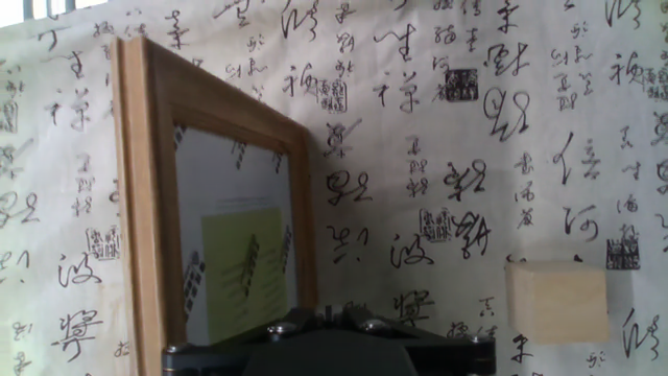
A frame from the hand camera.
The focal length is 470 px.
Q: Not the pixel distance, the real one: how far is the surface at (x=415, y=185) from the surface at (x=626, y=346) (millimetres)?
A: 239 mm
Q: Work out how far the surface at (x=100, y=107) is from the surface at (x=539, y=104). Give it in millimetres.
A: 403 mm
Q: Where along the depth axis is the surface at (x=534, y=138), counting from the camera (millimetres)?
A: 437 mm
Q: Determine whether the surface at (x=539, y=104) is located at a distance greater than 320 mm from the camera.
A: yes
Q: Let me know the depth of the surface at (x=368, y=200). Give it in millimetres.
A: 433 mm
Q: The surface at (x=100, y=107) is how far from the camera (millimetres)?
A: 434 mm
Q: Does the surface at (x=204, y=141) sit beyond the 400 mm mark from the camera?
A: no
